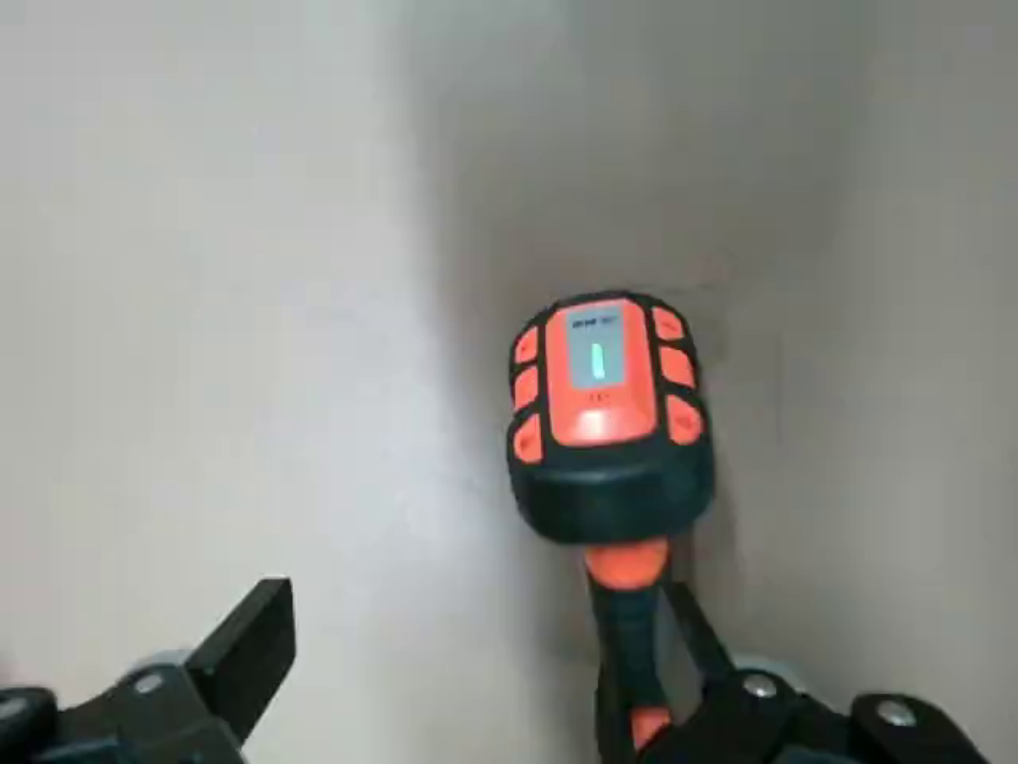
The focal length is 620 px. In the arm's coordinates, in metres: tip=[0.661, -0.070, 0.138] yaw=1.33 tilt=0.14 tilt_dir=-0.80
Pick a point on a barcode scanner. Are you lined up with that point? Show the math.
Barcode scanner: pixel (610, 416)
Spot straight below the gripper: (521, 427)
Offset right in the image ≈ 0.035 m
Offset up in the image ≈ 0.033 m
Image right, in the arm's axes = (cos(yaw), sin(yaw)) = (cos(1.33), sin(1.33)) = (0.238, 0.971)
Image up, in the arm's axes = (-sin(yaw), cos(yaw)) = (-0.971, 0.238)
Move = offset right * image right + offset up * image up = 0.035 * (0.238, 0.971) + 0.033 * (-0.971, 0.238) = (-0.024, 0.042) m
New position = tip + move = (0.661, -0.070) + (-0.024, 0.042) = (0.637, -0.028) m
Length of the move = sqrt((-0.024)^2 + 0.042^2) = 0.048 m
Lined up (within 0.02 m)? 0.048 >= 0.02, so no
